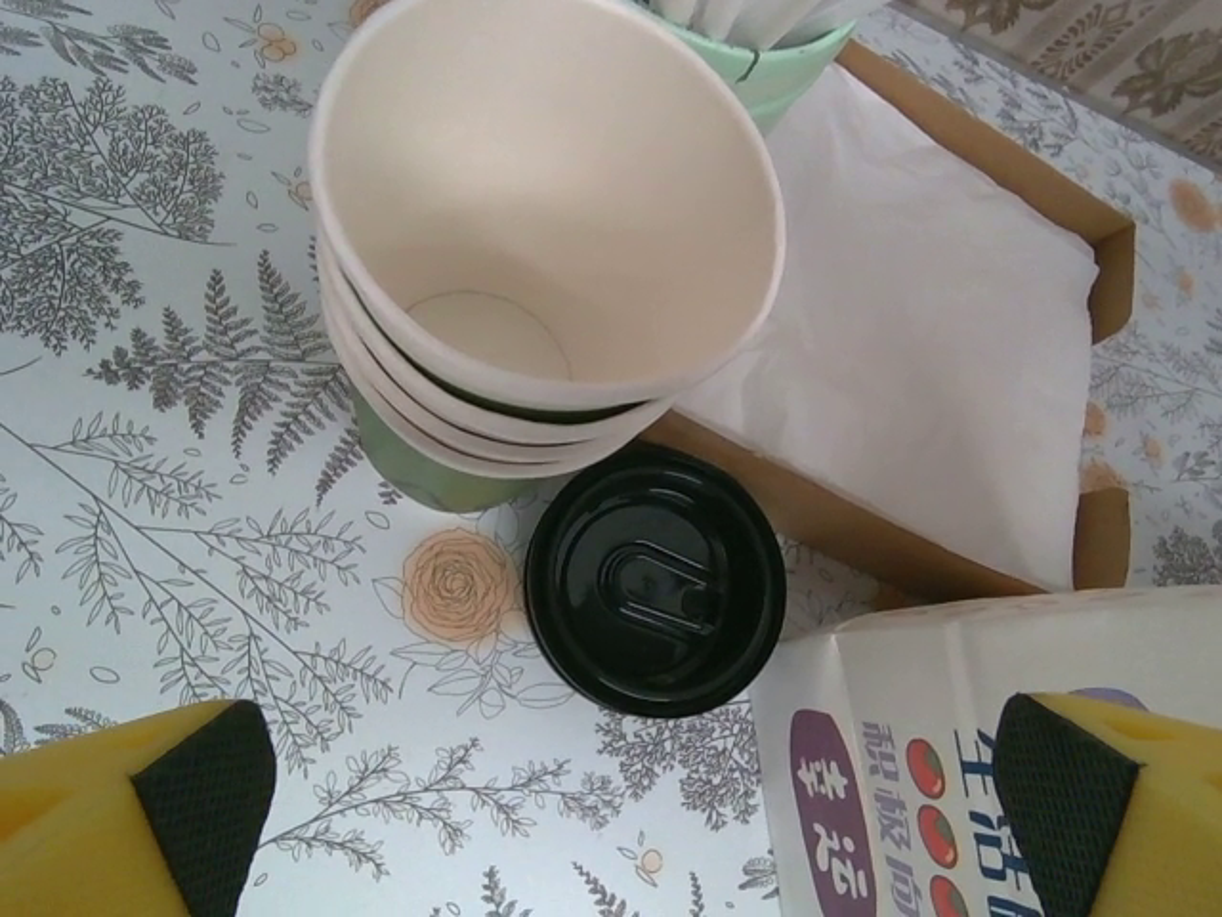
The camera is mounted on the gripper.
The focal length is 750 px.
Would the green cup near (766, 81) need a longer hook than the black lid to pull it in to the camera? no
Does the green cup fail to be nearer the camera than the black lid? no
